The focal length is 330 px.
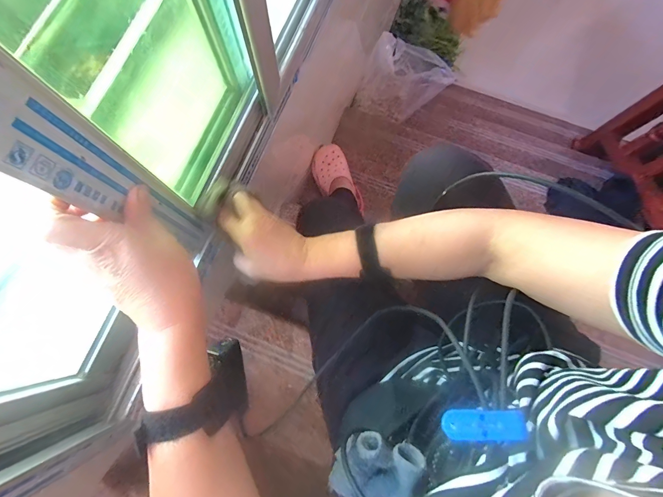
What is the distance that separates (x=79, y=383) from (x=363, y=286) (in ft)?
1.178

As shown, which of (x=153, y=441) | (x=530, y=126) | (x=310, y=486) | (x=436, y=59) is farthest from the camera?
(x=530, y=126)

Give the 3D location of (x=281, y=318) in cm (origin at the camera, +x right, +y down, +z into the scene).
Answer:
(-9.2, 12.9, 60.3)

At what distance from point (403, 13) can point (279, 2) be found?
45.45 inches

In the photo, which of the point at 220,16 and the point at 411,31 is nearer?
the point at 220,16

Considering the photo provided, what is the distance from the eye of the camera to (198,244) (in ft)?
1.438

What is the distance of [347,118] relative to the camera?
1197 mm

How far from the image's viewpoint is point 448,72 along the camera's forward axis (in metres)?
1.135

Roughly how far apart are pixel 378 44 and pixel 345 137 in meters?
0.325

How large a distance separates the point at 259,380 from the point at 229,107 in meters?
0.437

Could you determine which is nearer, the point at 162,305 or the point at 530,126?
the point at 162,305

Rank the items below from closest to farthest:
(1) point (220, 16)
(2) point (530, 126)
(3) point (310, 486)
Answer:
(1) point (220, 16) < (3) point (310, 486) < (2) point (530, 126)

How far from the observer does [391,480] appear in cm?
31.9

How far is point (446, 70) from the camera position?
44.78 inches

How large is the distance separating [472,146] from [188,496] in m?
1.523

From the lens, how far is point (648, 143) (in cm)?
128.8

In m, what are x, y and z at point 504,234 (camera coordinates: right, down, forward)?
(0.167, -0.013, 0.319)

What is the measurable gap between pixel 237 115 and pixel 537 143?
1489mm

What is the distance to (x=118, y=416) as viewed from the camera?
0.412 meters

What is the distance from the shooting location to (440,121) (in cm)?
138.9

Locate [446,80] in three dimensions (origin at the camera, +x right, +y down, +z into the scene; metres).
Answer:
(0.390, -0.571, 1.118)

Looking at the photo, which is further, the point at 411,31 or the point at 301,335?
the point at 411,31

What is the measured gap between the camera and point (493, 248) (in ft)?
1.062
